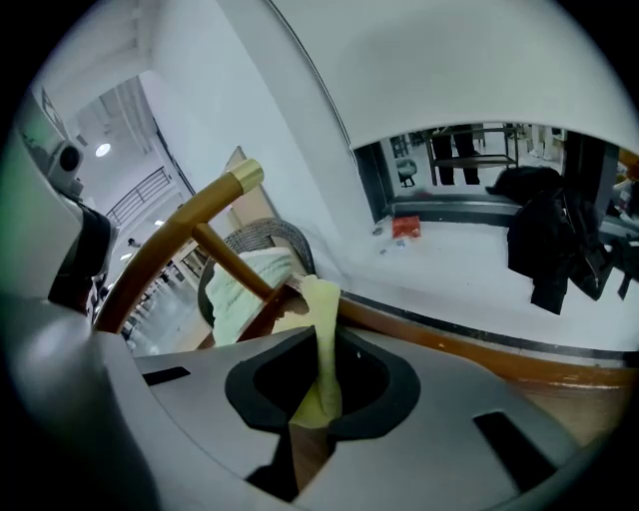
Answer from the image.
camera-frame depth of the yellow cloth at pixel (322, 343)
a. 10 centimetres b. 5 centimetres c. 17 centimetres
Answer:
a
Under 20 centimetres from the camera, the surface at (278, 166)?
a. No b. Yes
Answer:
a
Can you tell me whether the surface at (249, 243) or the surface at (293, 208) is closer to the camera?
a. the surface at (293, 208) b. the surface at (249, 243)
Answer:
a
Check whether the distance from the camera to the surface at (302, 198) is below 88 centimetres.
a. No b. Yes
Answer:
b
